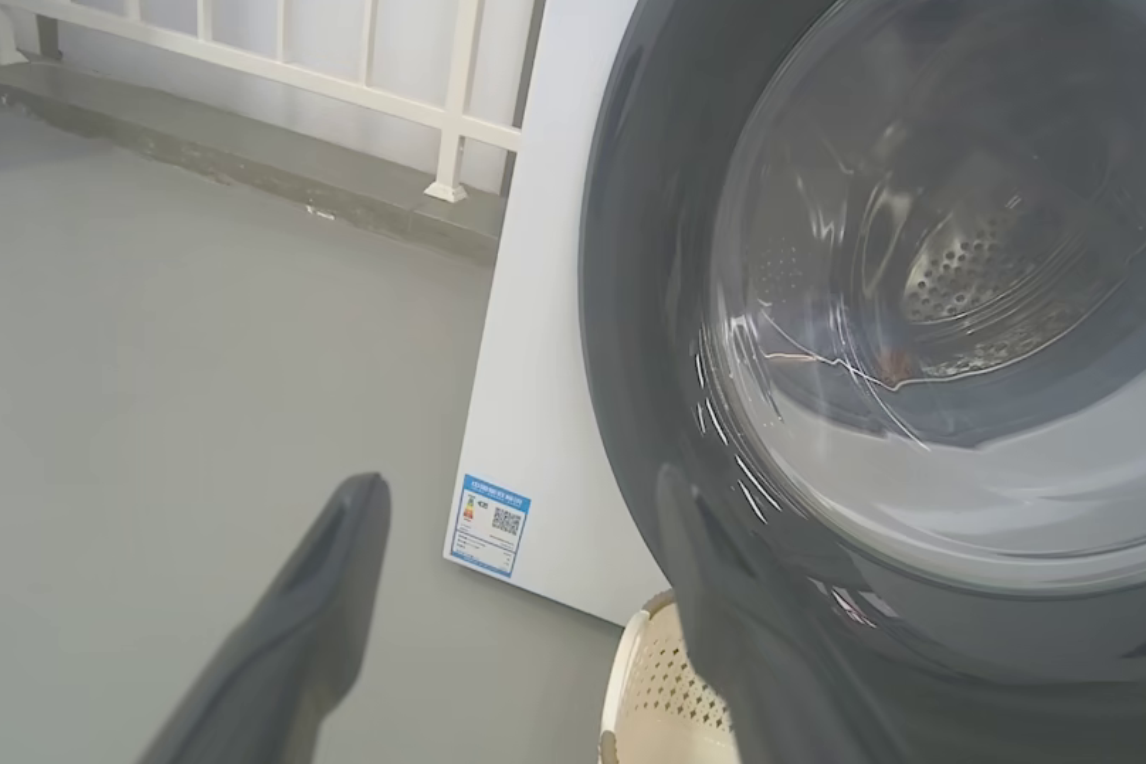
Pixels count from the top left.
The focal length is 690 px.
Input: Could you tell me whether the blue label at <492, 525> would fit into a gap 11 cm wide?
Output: Yes.
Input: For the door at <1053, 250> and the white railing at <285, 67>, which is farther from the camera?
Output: The white railing.
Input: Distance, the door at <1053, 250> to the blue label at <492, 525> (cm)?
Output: 48 cm.
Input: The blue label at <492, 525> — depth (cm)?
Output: 64 cm.
